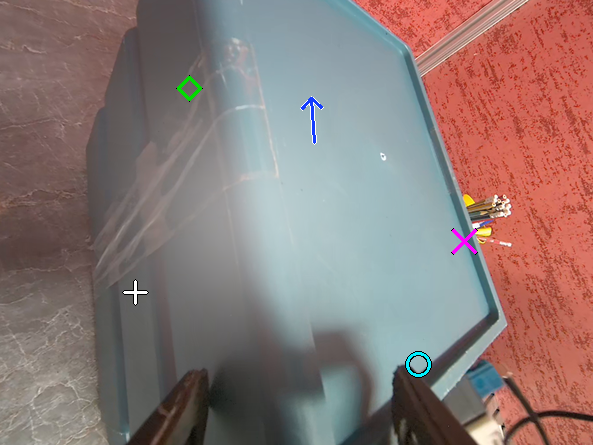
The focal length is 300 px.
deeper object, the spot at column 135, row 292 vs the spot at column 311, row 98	The spot at column 135, row 292.
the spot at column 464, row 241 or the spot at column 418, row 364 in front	The spot at column 418, row 364.
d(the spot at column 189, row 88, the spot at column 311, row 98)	5.0 cm.
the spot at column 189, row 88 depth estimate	10.8 cm.
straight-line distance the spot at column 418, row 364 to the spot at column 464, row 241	10.7 cm.
